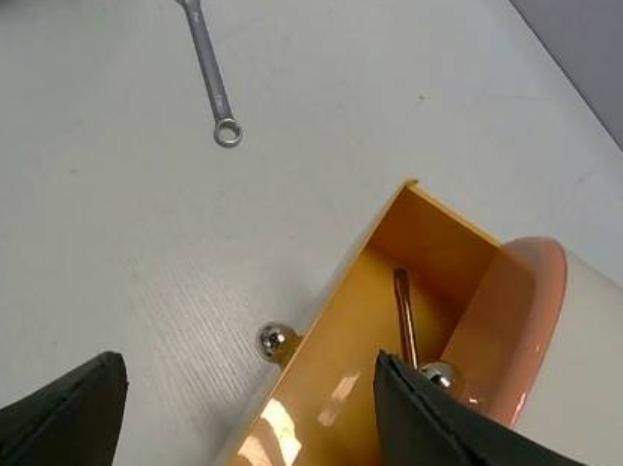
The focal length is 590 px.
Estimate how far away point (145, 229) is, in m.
0.475
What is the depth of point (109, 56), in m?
0.522
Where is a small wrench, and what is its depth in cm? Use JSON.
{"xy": [229, 131], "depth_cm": 51.7}
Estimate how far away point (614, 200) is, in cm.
56.7
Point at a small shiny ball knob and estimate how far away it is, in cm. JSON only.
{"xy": [279, 338], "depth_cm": 31.4}
